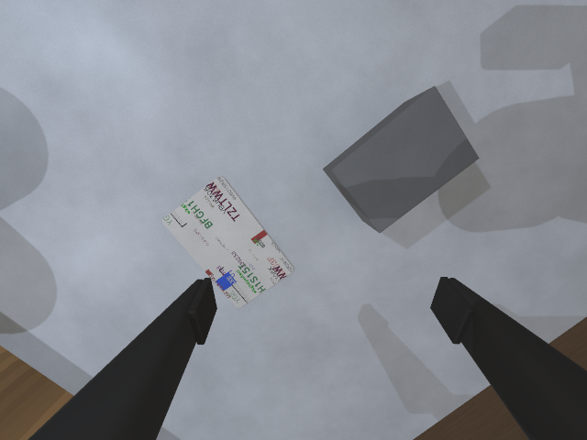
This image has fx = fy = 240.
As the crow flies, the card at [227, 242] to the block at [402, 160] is 12.4 cm.
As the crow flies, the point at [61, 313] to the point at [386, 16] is 30.4 cm.
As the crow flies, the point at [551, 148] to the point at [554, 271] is 9.5 cm.
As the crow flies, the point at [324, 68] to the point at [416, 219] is 12.0 cm.
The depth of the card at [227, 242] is 17.5 cm.
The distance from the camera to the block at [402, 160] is 13.3 cm.
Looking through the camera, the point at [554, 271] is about 18.9 cm away.
